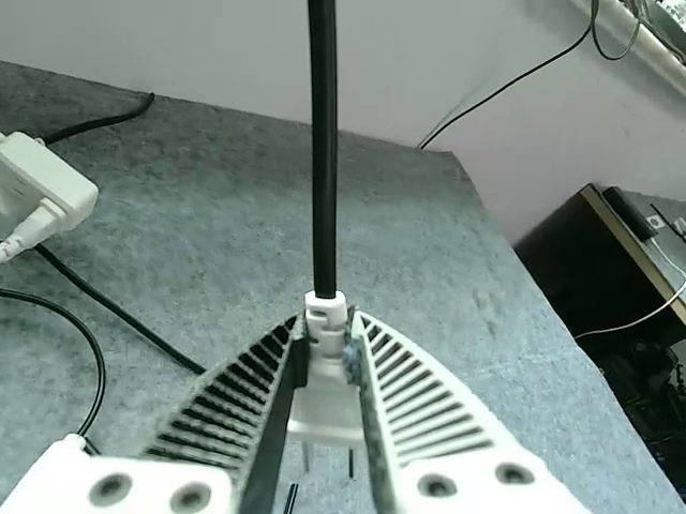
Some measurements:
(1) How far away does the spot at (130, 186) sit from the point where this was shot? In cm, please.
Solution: 34.6 centimetres.
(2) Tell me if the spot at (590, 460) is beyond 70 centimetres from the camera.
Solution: No.
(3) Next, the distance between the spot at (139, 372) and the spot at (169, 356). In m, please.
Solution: 0.020 metres.
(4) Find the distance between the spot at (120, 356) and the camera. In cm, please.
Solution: 26.8 centimetres.
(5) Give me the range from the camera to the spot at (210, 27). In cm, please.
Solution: 39.7 centimetres.
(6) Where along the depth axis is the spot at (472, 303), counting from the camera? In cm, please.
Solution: 49.9 centimetres.
